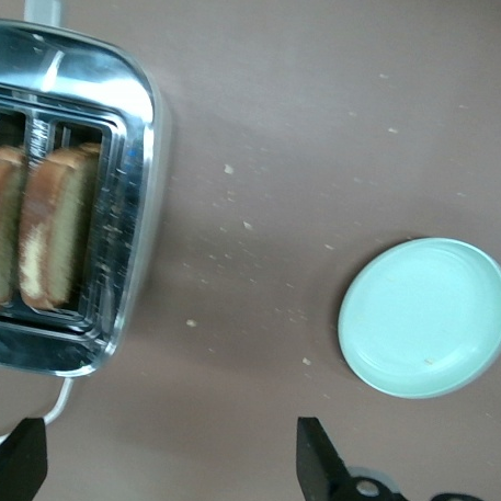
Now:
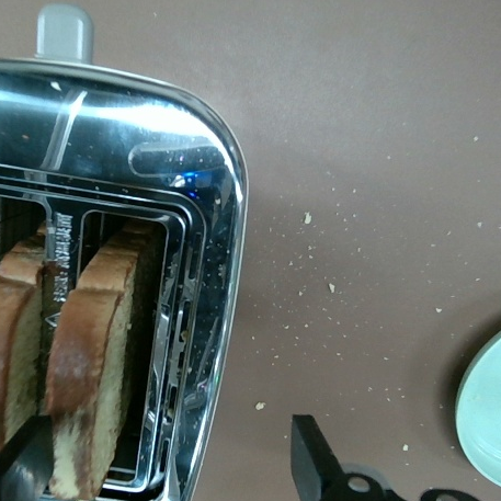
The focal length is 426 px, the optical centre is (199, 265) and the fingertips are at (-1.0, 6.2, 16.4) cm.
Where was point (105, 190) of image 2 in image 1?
[65, 106]
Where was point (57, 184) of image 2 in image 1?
[35, 102]
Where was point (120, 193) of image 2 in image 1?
[74, 109]
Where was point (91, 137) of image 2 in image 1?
[58, 71]
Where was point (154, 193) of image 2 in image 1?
[96, 110]
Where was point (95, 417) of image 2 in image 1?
[51, 233]
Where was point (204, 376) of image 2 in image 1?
[128, 237]
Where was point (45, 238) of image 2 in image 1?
[25, 139]
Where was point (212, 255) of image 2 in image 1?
[133, 152]
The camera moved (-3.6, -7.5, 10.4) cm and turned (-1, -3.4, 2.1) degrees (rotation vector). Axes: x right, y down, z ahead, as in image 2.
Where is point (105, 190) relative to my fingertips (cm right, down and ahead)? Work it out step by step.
In image 1: (65, 106)
Lens distortion: small
With the camera's turn undone = (65, 106) rotated by (1, 3.4, -2.1) degrees = (86, 105)
Shift in y = 105 − 190 = -85 px
Pixels from centre = 105 − 265 = -160 px
Depth = (focal length × move down − pixels from centre × move ahead) ÷ shift = (426 × (-7.5) − (-160) × 10.4) ÷ (-85) = (-3195 − (-1664)) ÷ (-85) = -1531 ÷ (-85) = 18.0 cm
Right of the camera = (x − centre x) × depth ÷ focal length = (105 − 199) × 18.0 ÷ 426 = -4.0 cm
Down from the camera = (y − centre y) × depth ÷ focal length = (190 − 265) × 18.0 ÷ 426 = -3.2 cm
From the fingertips = (right, down, depth) − fingertips = (-4.0, -3.2, 18.0) − (-1.0, 6.2, 16.4) = (-3.0, -9.4, 1.6) cm
Between the fingers? no
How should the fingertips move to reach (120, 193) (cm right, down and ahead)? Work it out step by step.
In image 1: (74, 109)
Lens distortion: small
With the camera's turn undone = (74, 109) rotated by (1, 3.4, -2.1) degrees = (95, 107)
Shift in y = 107 − 193 = -86 px
Pixels from centre = 107 − 265 = -158 px
Depth = (focal length × move down − pixels from centre × move ahead) ÷ shift = (426 × (-7.5) − (-158) × 10.4) ÷ (-86) = (-3195 − (-1643.2)) ÷ (-86) = -1551.8 ÷ (-86) = 18.0 cm
Right of the camera = (x − centre x) × depth ÷ focal length = (120 − 199) × 18.0 ÷ 426 = -3.3 cm
Down from the camera = (y − centre y) × depth ÷ focal length = (193 − 265) × 18.0 ÷ 426 = -3.0 cm
From the fingertips = (right, down, depth) − fingertips = (-3.3, -3.0, 18.0) − (-1.0, 6.2, 16.4) = (-2.3, -9.2, 1.6) cm
Between the fingers? no
